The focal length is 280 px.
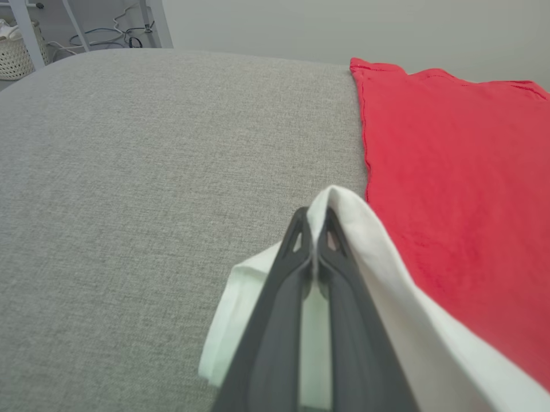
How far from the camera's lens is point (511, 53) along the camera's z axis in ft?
1.484

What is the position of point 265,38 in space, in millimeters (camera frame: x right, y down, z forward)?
(-19, -349, 569)

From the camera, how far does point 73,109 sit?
265mm

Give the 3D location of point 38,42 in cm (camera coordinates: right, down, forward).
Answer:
(-75.0, -51.8, 90.4)

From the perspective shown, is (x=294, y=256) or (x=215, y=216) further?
(x=215, y=216)

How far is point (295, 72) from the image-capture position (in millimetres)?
310

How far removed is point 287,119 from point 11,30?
1373 mm

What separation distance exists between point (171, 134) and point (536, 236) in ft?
0.887

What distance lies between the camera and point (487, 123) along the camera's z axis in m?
0.238

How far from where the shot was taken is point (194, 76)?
301mm

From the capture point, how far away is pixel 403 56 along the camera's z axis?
51.4 centimetres

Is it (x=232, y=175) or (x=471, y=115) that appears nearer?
(x=232, y=175)

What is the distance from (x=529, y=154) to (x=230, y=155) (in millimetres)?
247

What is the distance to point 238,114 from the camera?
0.813 ft

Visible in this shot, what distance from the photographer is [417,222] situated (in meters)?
0.166

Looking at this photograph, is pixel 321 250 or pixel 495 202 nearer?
pixel 321 250

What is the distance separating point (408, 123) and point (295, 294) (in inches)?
8.84
